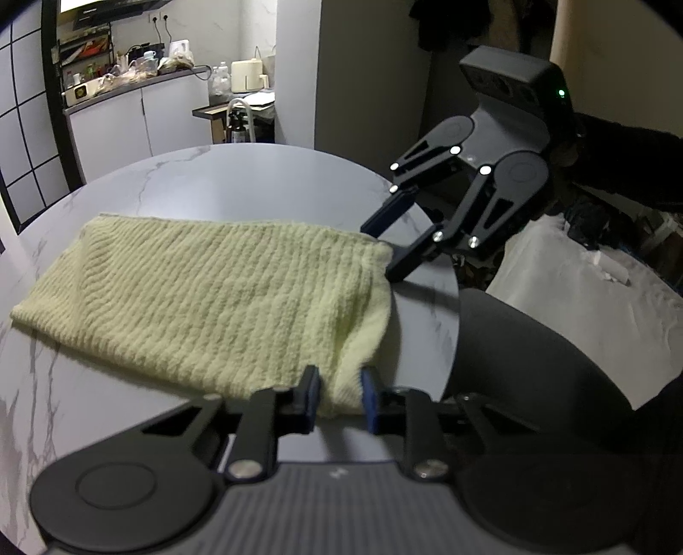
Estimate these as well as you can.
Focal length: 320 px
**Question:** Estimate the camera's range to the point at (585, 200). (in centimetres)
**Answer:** approximately 80.7 cm

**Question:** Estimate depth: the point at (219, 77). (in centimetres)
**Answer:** approximately 176.4 cm

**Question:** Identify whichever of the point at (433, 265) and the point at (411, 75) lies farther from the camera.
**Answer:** the point at (411, 75)

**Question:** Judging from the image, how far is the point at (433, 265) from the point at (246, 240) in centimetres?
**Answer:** approximately 15.9 cm

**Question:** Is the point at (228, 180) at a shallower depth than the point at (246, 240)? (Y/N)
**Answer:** N

